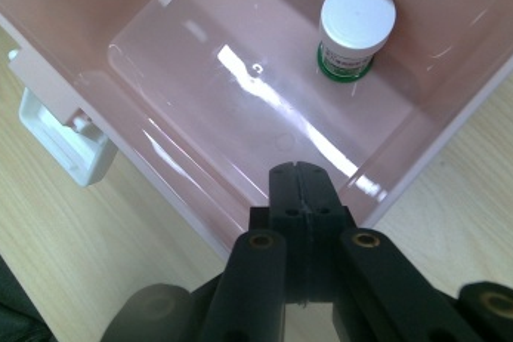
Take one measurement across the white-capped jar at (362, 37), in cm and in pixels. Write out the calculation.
Physical span ≈ 3.5 cm
Edge pixels: (321, 37), (386, 37)
Span in pixels = 386 - 321 = 65 px
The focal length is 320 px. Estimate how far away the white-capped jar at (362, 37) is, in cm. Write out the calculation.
Depth = focal length · physical span / span in pixels = 320 · 3.5 / 65 = 17.2 cm
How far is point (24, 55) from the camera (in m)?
0.111
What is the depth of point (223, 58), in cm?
23.9
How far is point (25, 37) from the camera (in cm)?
11.3
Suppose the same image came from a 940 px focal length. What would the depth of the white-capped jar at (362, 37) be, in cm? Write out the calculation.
Depth = focal length · physical span / span in pixels = 940 · 3.5 / 65 = 50.6 cm
